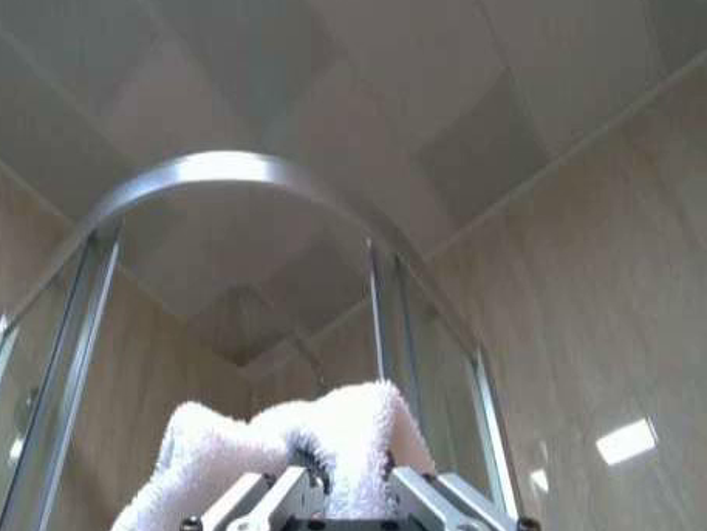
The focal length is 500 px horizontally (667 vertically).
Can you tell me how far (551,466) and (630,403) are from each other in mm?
180

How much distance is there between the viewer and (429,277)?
3.866 ft

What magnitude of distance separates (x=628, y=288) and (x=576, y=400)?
0.22m

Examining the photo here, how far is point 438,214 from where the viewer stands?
4.884 feet

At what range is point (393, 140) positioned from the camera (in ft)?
4.45

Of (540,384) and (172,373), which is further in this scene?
(172,373)

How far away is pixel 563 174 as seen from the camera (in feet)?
4.57

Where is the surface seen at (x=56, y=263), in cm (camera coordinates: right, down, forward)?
(-66.4, -0.4, 106.5)

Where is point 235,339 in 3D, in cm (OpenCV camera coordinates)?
(-32.3, 15.1, 133.9)

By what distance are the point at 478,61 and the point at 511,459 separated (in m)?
0.71

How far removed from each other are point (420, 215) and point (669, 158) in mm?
604

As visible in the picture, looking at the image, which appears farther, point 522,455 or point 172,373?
point 172,373

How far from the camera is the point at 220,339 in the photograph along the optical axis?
1328 millimetres

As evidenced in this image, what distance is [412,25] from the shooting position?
120.4 cm

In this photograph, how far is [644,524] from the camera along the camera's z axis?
3.050 feet

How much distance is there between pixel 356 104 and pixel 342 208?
363 millimetres

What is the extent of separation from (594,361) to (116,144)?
1.25 meters

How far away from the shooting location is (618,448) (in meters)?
1.01

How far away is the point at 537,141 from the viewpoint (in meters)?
1.38

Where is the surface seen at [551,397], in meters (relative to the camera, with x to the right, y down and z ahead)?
(0.436, 0.220, 1.138)
